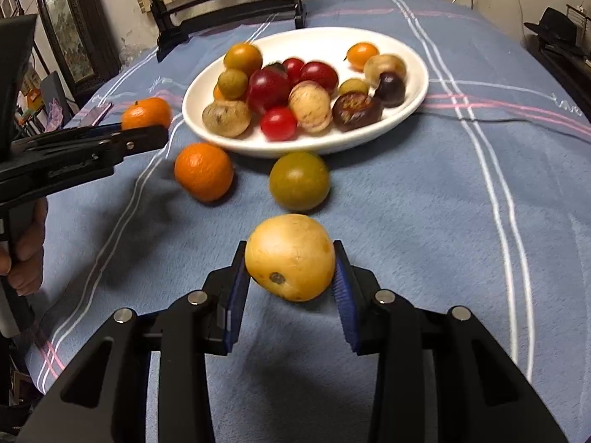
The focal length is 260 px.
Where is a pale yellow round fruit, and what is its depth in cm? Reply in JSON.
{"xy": [290, 254], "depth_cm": 9.6}
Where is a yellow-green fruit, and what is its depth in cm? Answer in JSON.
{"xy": [299, 178], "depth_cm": 15.6}
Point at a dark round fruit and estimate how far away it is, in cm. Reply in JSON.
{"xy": [355, 109], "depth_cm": 19.4}
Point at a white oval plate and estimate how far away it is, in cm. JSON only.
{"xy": [327, 45], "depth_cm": 31.6}
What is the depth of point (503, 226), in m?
0.129
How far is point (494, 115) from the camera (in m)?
0.188
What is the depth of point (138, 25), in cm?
115.0
